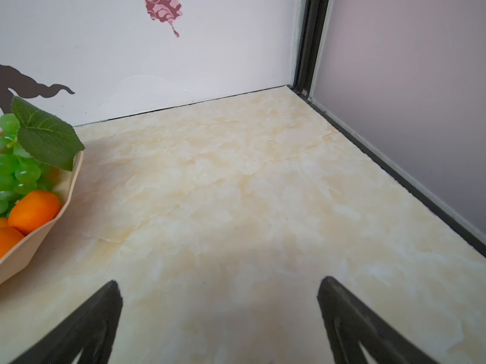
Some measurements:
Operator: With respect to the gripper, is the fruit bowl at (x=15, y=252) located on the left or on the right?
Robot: left
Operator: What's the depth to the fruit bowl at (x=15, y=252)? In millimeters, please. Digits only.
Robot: 154
